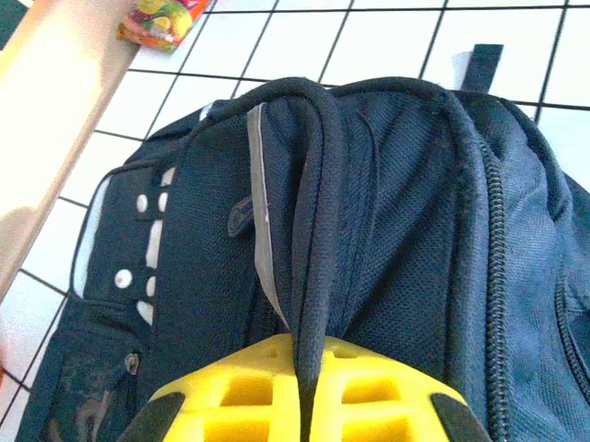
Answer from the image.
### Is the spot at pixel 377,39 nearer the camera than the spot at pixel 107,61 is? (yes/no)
yes

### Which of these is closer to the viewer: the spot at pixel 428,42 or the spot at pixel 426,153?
the spot at pixel 426,153

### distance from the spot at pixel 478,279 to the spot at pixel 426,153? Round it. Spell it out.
four centimetres

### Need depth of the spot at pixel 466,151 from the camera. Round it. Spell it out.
nine centimetres

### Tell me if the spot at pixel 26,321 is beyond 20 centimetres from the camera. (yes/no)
yes

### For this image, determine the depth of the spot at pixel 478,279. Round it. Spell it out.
eight centimetres

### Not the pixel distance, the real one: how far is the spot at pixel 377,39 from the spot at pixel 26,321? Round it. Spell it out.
fifty centimetres

